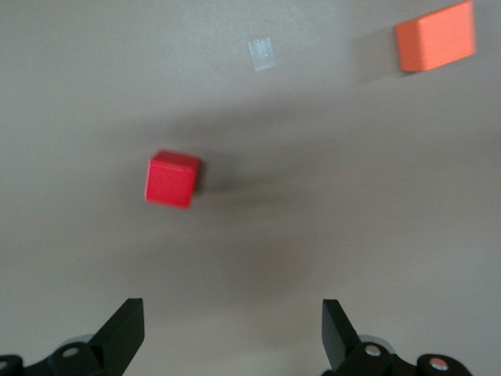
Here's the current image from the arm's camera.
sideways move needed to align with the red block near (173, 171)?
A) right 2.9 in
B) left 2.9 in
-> B)
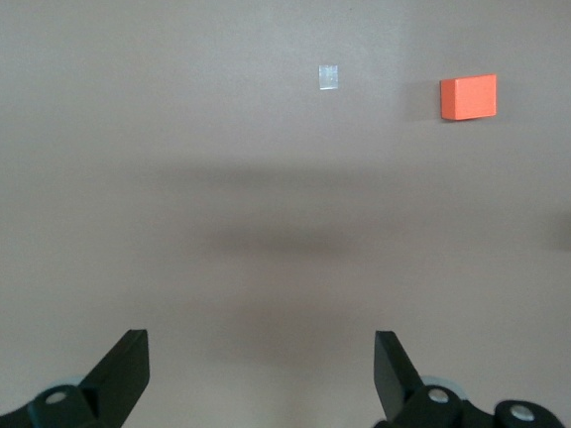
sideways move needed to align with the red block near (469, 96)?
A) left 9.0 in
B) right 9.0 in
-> B)
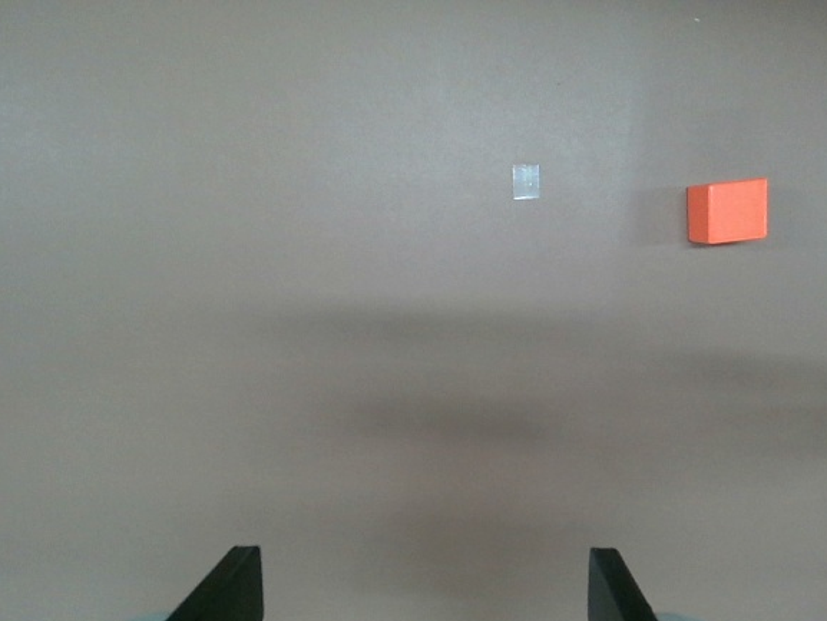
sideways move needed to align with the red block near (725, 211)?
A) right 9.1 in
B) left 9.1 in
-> A)
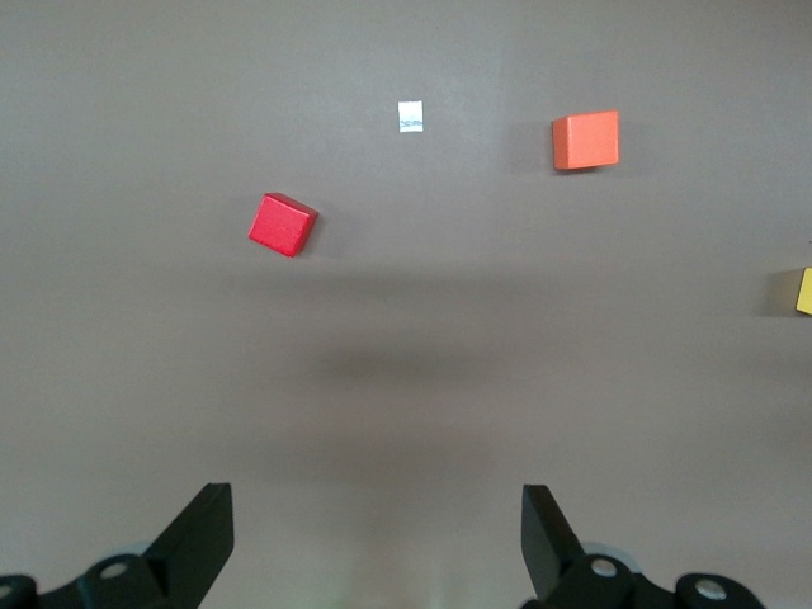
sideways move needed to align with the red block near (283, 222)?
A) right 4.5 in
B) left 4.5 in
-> B)
